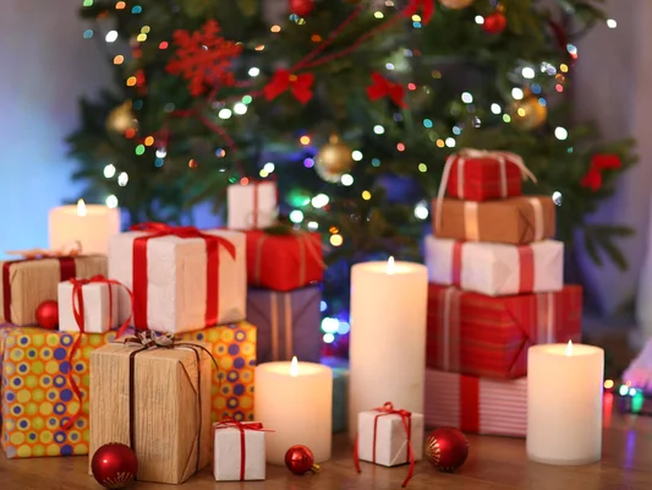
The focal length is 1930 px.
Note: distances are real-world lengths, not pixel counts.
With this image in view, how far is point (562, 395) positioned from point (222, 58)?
1592 mm

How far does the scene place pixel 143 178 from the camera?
17.6 feet

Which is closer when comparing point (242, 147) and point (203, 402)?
point (203, 402)

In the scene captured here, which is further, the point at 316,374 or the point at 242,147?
the point at 242,147

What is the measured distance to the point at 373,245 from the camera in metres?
4.95

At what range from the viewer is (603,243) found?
18.4 feet

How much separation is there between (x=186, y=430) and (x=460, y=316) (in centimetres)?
91

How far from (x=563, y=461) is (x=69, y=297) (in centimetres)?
106

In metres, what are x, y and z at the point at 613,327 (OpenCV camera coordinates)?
(0.93, 0.27, 6.25)

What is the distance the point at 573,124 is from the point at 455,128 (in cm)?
116

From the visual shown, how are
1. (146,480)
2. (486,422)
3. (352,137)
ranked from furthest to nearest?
(352,137) → (486,422) → (146,480)

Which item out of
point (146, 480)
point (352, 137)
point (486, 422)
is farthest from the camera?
point (352, 137)

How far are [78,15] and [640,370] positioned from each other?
187 cm

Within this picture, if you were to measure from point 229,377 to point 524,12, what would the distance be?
1.52m

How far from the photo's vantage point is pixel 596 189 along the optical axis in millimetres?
5337

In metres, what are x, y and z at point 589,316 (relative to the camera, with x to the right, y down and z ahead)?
(0.89, 0.24, 6.52)

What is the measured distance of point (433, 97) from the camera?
17.5 ft

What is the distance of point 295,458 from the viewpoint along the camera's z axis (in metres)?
3.73

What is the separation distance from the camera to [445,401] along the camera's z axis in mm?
4391

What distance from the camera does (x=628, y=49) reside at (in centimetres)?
627

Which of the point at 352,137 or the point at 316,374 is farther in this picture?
the point at 352,137

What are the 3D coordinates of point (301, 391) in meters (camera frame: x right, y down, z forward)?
(-0.05, 0.29, 3.85)

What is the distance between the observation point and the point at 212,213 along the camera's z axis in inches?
201
